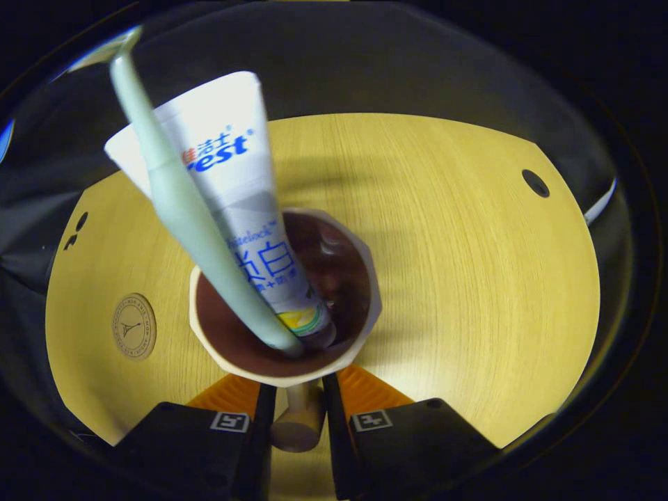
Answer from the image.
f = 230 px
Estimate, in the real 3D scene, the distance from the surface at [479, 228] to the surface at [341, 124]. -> Straight line: 0.220 m.
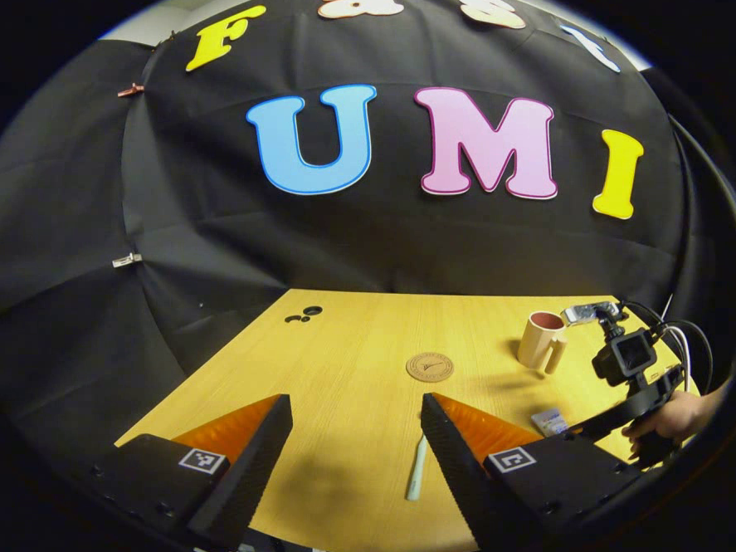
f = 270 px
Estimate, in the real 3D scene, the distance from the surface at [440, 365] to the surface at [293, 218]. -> Straight line: 0.532 m.
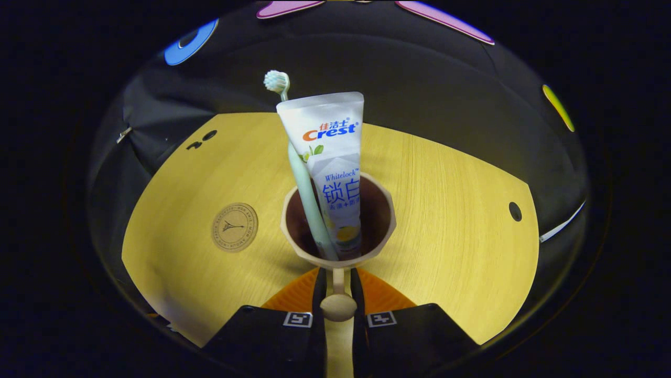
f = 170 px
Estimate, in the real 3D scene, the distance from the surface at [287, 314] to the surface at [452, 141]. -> Straight line: 0.411 m.
